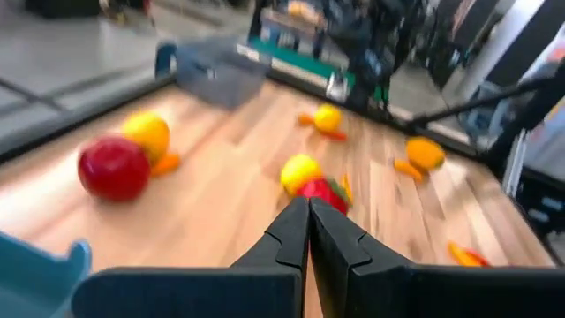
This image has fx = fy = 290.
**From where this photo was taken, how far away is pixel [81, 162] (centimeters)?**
That's 27 cm.

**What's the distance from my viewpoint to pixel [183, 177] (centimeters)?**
About 36 cm from the camera.

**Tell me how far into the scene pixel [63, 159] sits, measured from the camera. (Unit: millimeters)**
About 325 mm from the camera.

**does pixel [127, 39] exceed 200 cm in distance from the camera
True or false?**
true

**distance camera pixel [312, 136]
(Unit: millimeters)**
It's 557 mm away.

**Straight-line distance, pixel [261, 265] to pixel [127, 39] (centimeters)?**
I'd say 362 cm.

